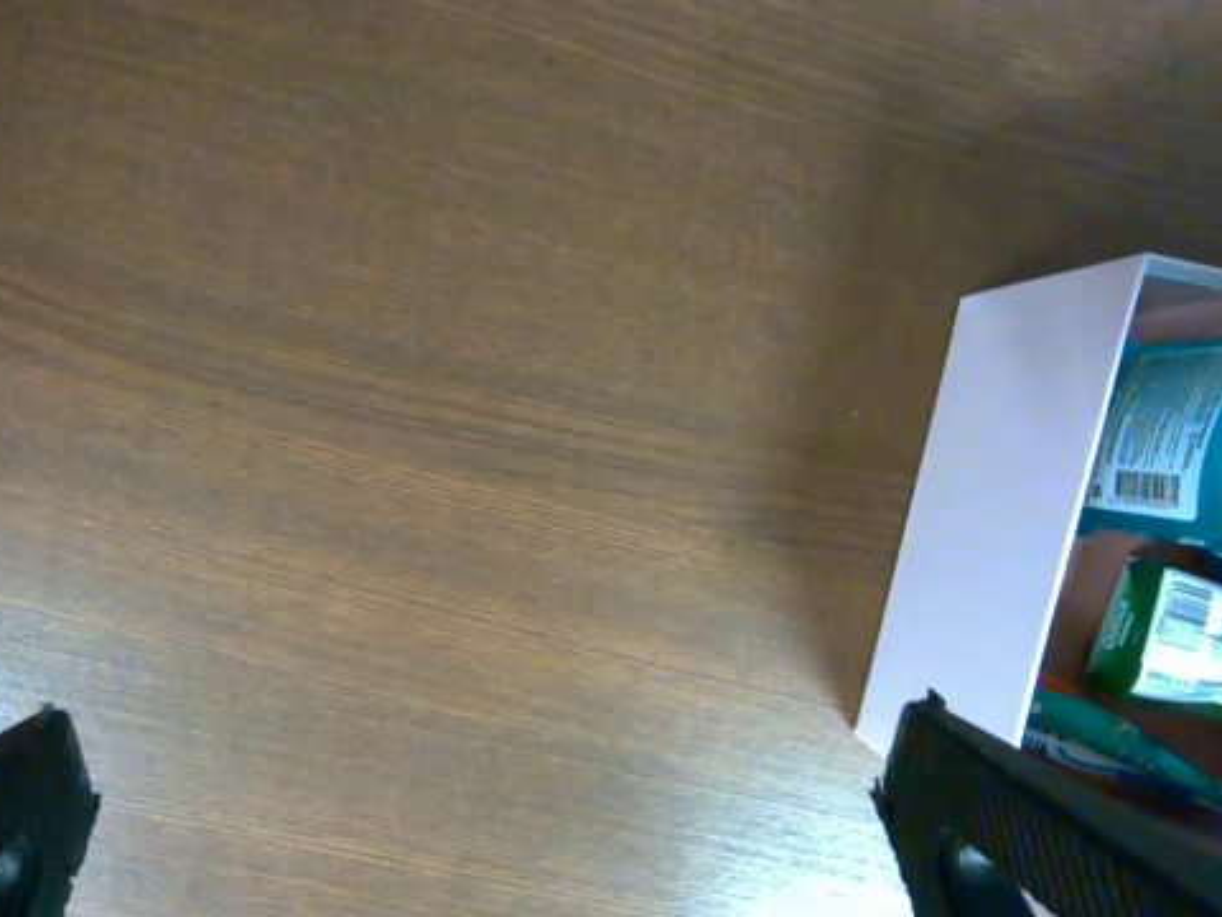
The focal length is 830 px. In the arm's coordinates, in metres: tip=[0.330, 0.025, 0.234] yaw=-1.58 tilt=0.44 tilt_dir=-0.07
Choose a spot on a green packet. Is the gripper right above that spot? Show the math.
Green packet: pixel (1200, 645)
Going straight down, the gripper lands at: (474, 530)
Error right in the picture ~ 0.284 m
Error up in the picture ~ -0.041 m
Picture right, in the arm's axes = (cos(yaw), sin(yaw)) = (cos(-1.58), sin(-1.58)) = (-0.009, -1.000)
Picture up, in the arm's axes = (-sin(yaw), cos(yaw)) = (1.000, -0.009)
Move = error right * picture right + error up * picture up = 0.284 * (-0.009, -1.000) + (-0.041) * (1.000, -0.009) = (-0.044, -0.284) m
Goal = tip + move = (0.330, 0.025) + (-0.044, -0.284) = (0.286, -0.259) m
Length of the move = sqrt((-0.044)**2 + (-0.284)**2) = 0.287 m
Lined up (within 0.02 m)? 0.287 >= 0.02, so no
